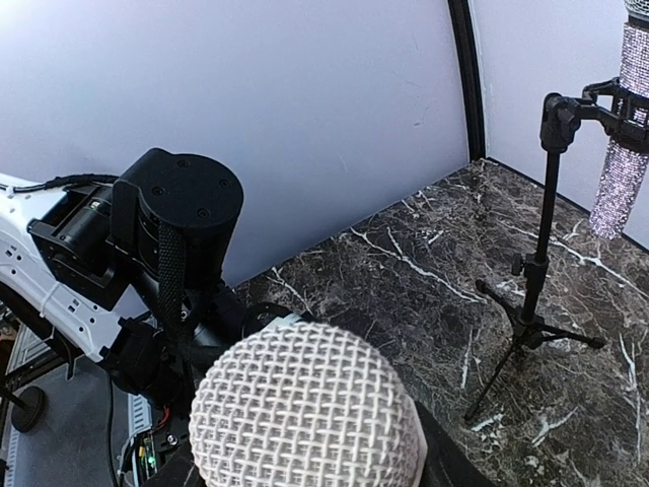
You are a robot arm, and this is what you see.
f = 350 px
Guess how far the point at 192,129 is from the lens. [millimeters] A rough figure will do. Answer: 504 mm
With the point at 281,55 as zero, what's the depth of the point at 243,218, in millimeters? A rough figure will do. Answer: 125 mm
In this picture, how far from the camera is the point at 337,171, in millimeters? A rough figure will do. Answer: 644 mm
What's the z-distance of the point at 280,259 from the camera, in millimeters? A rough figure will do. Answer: 696 mm
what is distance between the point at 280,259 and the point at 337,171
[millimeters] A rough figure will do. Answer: 206 mm
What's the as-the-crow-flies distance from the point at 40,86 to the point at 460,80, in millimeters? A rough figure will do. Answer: 777 mm
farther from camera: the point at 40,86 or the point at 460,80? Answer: the point at 460,80
